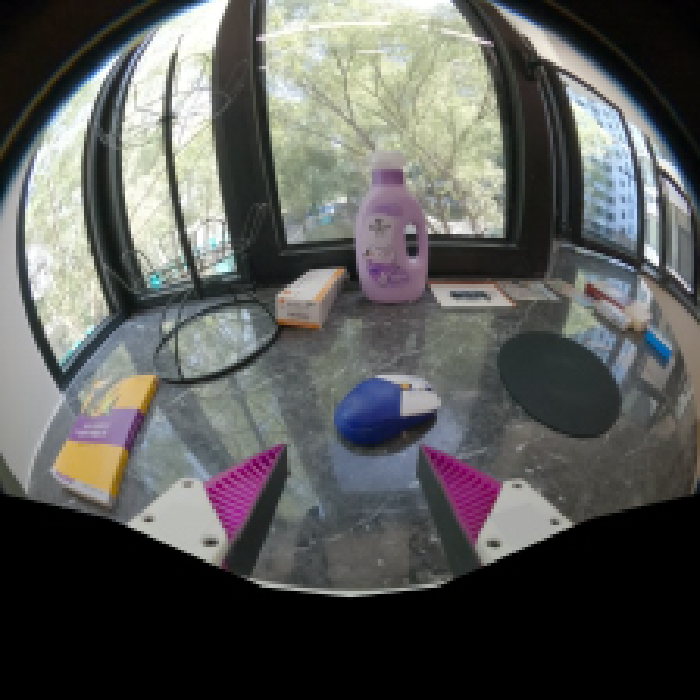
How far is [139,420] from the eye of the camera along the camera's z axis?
0.279m

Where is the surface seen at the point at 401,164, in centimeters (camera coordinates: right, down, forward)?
(8.3, -30.0, 36.3)

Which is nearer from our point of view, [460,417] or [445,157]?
[460,417]

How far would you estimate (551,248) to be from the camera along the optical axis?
521mm

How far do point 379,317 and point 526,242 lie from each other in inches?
16.48

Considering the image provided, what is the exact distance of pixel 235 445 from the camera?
0.259 meters

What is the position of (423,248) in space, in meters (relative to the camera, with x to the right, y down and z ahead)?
(0.130, -0.180, 0.454)

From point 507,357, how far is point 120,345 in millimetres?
790

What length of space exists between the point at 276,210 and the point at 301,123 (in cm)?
21.2

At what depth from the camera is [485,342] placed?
1.212 ft

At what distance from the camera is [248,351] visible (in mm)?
401

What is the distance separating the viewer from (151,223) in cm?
53.1

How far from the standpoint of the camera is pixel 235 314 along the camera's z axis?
521mm

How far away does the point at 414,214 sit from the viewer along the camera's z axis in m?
0.402

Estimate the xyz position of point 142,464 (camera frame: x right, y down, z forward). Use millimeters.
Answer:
(-248, 137, 229)

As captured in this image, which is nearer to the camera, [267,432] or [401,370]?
[267,432]

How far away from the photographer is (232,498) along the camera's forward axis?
89 mm

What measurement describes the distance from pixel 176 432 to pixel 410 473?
270 mm

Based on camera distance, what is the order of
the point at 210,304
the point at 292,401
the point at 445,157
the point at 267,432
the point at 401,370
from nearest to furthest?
the point at 267,432, the point at 292,401, the point at 401,370, the point at 445,157, the point at 210,304

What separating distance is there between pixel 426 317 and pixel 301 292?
0.210 metres

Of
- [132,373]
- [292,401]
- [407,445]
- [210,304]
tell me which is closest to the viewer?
[407,445]

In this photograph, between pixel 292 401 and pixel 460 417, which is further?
pixel 292 401

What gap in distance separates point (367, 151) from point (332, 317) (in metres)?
0.366
